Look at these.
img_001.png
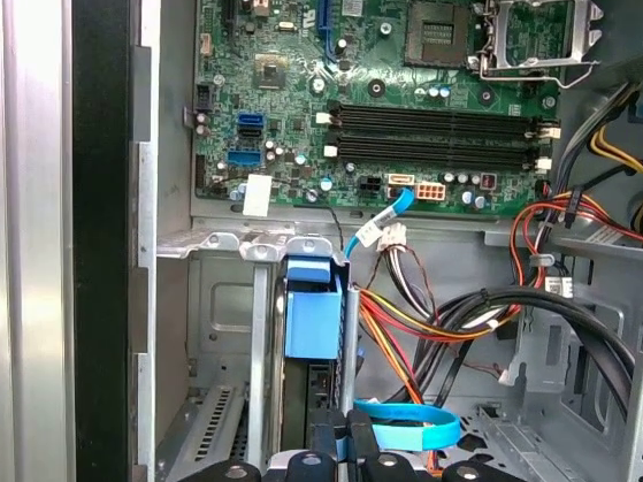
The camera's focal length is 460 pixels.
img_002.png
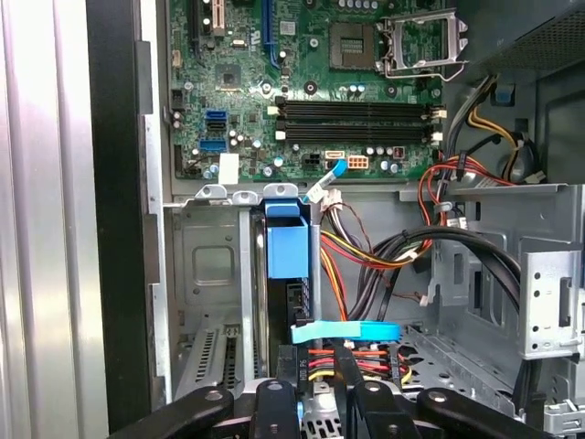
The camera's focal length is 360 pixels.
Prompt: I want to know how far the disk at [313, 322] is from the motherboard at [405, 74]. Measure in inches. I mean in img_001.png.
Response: approx 8.1 inches

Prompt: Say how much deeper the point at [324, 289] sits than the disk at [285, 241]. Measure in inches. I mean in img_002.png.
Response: Depth difference is 6.3 inches.

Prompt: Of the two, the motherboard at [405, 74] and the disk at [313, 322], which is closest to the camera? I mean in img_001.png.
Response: The disk.

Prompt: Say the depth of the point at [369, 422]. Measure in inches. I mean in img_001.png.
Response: About 5.6 inches from the camera.

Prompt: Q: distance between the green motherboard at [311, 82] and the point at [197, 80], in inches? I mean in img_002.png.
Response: Straight line: 3.9 inches.

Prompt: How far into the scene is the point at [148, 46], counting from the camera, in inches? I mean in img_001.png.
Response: Around 6.2 inches.

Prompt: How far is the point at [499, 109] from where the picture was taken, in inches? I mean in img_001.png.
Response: Its depth is about 12.5 inches.

